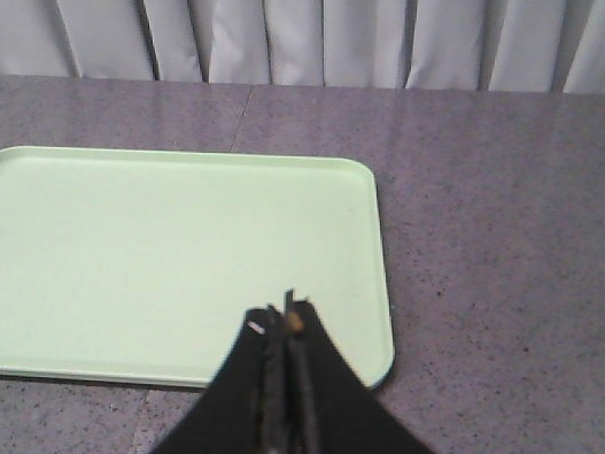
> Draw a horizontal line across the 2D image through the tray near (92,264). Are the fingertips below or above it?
below
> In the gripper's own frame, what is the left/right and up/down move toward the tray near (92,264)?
left 141 mm / down 131 mm
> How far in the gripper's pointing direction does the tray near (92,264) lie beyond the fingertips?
288 mm
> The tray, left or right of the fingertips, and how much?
left 141 mm
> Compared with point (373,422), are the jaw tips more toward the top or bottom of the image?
top
